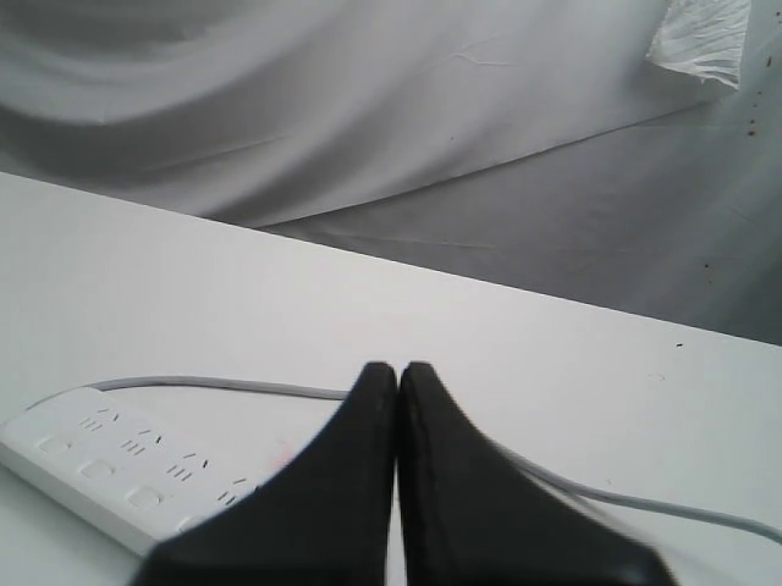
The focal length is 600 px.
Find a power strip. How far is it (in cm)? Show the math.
Location: (139, 481)
Opposite edges: (92, 524), (148, 417)
Size in the image = √((148 - 92)² + (524 - 417)²) = 121 px
Real size ≈ 7.9 cm
Depth = focal length · real size / size in the image = 600 · 7.9 / 121 = 39.2 cm
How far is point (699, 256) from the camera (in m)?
1.129
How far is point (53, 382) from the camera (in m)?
0.496
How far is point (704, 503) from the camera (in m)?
0.411
